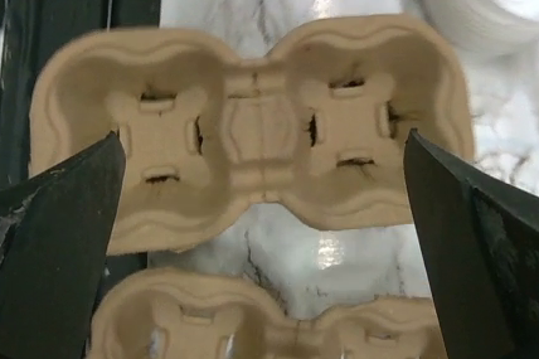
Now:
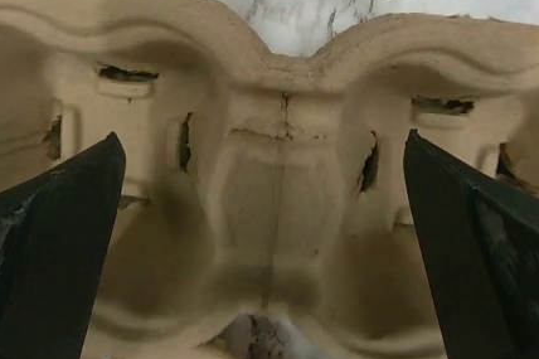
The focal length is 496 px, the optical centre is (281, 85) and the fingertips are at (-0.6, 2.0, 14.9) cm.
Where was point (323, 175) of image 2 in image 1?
[282, 108]
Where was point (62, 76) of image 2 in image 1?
[116, 106]
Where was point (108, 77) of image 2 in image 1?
[146, 100]
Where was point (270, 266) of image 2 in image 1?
[263, 169]
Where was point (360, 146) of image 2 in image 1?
[304, 111]
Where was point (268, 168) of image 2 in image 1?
[252, 111]
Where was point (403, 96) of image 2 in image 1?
[322, 82]
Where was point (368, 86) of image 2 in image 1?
[299, 68]
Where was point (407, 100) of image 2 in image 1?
[325, 85]
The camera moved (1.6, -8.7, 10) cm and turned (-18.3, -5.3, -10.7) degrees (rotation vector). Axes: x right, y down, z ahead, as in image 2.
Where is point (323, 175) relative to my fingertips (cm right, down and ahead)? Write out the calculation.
In image 1: (282, 108)
Lens distortion: small
Corrected for the turn = (282, 108) rotated by (18.3, 5.3, 10.7) degrees = (340, -49)
Shift in y = -49 - 175 = -224 px
Pixels from centre = -49 - 85 = -134 px
Depth = (focal length * move down - pixels from centre * move ahead) / shift = (496 * (-8.7) - (-134) * 10) / (-224) = (-4315.2 - (-1340)) / (-224) = -2975.2 / (-224) = 13.3 cm
Right of the camera = (x - centre x) * depth / focal length = (323 - 281) * 13.3 / 496 = 1.1 cm
Down from the camera = (y - centre y) * depth / focal length = (175 - 85) * 13.3 / 496 = 2.4 cm
From the fingertips = (right, down, depth) - fingertips = (1.1, 2.4, 13.3) - (-0.6, 2.0, 14.9) = (1.7, 0.4, -1.6) cm
Between the fingers? yes
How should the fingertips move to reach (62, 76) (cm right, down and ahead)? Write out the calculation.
In image 1: (116, 106)
Lens distortion: small
Corrected for the turn = (116, 106) rotated by (18.3, 5.3, 10.7) degrees = (173, -82)
Shift in y = -82 - 76 = -158 px
Pixels from centre = -82 - 85 = -167 px
Depth = (focal length * move down - pixels from centre * move ahead) / shift = (496 * (-8.7) - (-167) * 10) / (-158) = (-4315.2 - (-1670)) / (-158) = -2645.2 / (-158) = 16.7 cm
Right of the camera = (x - centre x) * depth / focal length = (62 - 281) * 16.7 / 496 = -7.4 cm
Down from the camera = (y - centre y) * depth / focal length = (76 - 85) * 16.7 / 496 = -0.3 cm
From the fingertips = (right, down, depth) - fingertips = (-7.4, -0.3, 16.7) - (-0.6, 2.0, 14.9) = (-6.8, -2.3, 1.8) cm
Between the fingers? no
